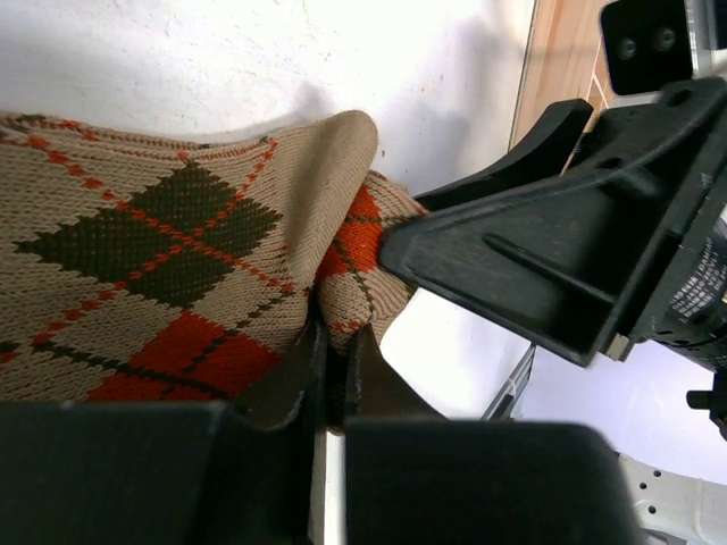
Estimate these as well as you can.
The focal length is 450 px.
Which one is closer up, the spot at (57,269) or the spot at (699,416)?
spot at (57,269)
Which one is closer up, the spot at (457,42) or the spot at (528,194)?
spot at (528,194)
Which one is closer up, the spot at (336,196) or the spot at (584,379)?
spot at (336,196)
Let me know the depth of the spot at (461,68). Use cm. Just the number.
23.9
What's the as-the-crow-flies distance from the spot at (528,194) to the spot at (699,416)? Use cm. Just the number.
77.4
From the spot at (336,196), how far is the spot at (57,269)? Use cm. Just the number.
7.1
